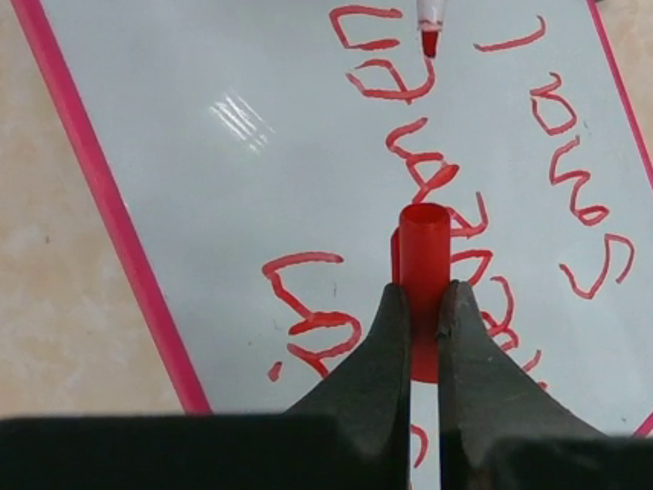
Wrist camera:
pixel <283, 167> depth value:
223 mm
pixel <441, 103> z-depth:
266 mm
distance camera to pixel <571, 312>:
290 mm
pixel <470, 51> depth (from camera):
280 mm
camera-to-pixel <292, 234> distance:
222 mm
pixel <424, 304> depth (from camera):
126 mm
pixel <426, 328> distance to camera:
111 mm
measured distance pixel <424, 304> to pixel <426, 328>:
14 mm
